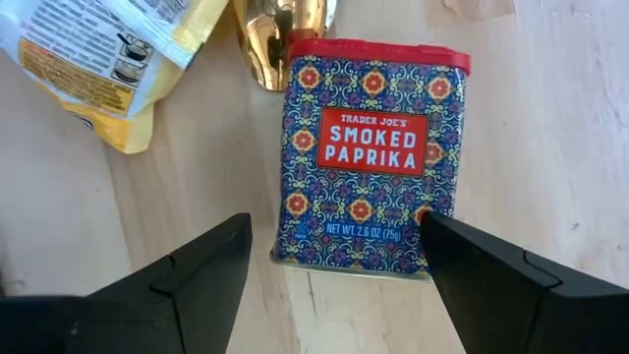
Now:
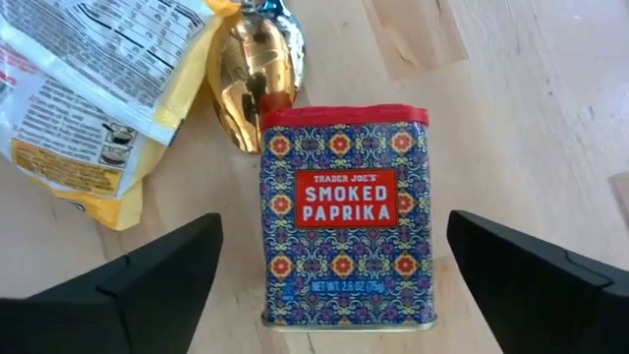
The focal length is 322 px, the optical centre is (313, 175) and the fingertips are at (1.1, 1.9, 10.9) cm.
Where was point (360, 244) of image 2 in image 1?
[381, 191]
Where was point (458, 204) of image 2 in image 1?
[478, 166]
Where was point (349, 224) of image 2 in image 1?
[372, 169]
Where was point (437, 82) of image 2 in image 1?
[479, 35]
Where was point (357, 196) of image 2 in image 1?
[384, 140]
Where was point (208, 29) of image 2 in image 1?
out of view
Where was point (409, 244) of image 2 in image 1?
[431, 196]
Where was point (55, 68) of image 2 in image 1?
out of view
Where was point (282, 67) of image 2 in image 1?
[314, 5]
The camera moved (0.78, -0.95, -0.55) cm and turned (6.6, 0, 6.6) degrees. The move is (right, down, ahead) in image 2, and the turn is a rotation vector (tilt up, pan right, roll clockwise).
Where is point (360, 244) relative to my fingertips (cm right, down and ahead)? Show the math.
Same point in image 1: (381, 191)
Lens distortion: small
With the camera's turn undone = (381, 191) rotated by (-6.6, 0, -6.6) degrees = (385, 220)
Disparity in x = 385 - 360 = 25 px
Pixels from centre = 385 - 313 = 72 px
Depth = (focal length × move right - pixels from centre × move ahead) / disparity = (322 × 0.78 - 72 × (-0.55)) / 25 = (251.16 - (-39.6)) / 25 = 290.76 / 25 = 11.6 cm
Right of the camera = (x - centre x) × depth / focal length = (360 - 313) × 11.6 / 322 = 1.7 cm
Down from the camera = (y - centre y) × depth / focal length = (244 - 175) × 11.6 / 322 = 2.5 cm
From the fingertips = (right, down, depth) - fingertips = (1.7, 2.5, 11.6) - (1.1, 1.9, 10.9) = (0.6, 0.6, 0.7) cm
Between the fingers? yes
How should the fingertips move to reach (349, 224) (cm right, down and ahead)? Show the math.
Same point in image 1: (372, 169)
Lens distortion: small
With the camera's turn undone = (372, 169) rotated by (-6.6, 0, -6.6) degrees = (373, 199)
Disparity in y = 199 - 224 = -25 px
Pixels from centre = 199 - 175 = 24 px
Depth = (focal length × move down - pixels from centre × move ahead) / disparity = (322 × (-0.95) - 24 × (-0.55)) / (-25) = (-305.9 - (-13.2)) / (-25) = -292.7 / (-25) = 11.7 cm
Right of the camera = (x - centre x) × depth / focal length = (349 - 313) × 11.7 / 322 = 1.3 cm
Down from the camera = (y - centre y) × depth / focal length = (224 - 175) × 11.7 / 322 = 1.8 cm
From the fingertips = (right, down, depth) - fingertips = (1.3, 1.8, 11.7) - (1.1, 1.9, 10.9) = (0.2, -0.1, 0.8) cm
Between the fingers? maybe
